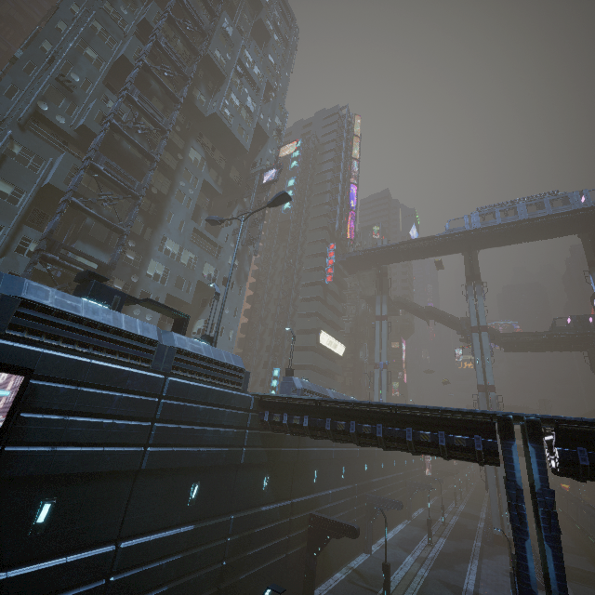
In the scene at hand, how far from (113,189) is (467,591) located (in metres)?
43.7

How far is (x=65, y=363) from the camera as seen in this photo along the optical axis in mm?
9953

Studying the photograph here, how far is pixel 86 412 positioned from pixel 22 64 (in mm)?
30378

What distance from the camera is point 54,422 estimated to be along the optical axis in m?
9.53

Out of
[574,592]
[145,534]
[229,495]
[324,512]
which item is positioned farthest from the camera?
[574,592]

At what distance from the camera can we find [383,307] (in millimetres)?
56281

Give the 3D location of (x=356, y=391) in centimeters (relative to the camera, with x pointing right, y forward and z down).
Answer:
(1286, 6481, 2056)

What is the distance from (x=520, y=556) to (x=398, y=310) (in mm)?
64121

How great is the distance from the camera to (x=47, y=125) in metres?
23.0

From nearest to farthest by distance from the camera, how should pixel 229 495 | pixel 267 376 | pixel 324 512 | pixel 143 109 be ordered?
pixel 229 495, pixel 324 512, pixel 143 109, pixel 267 376

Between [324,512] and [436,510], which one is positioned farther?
[436,510]

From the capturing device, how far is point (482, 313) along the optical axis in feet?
155

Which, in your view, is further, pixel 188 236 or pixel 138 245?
pixel 188 236

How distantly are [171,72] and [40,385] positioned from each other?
32.9 m

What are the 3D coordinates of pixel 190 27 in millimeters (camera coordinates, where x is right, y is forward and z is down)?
(-11798, 32688, -29674)

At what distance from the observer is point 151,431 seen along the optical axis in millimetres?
12336

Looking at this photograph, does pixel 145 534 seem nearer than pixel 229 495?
Yes

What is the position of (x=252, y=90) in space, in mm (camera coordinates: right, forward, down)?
(-6157, 40625, -28247)

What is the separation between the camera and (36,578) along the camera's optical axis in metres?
8.80

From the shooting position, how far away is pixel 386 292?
5722 centimetres

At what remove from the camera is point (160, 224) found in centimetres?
2977

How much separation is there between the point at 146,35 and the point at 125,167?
50.4ft

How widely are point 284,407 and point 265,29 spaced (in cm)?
5958
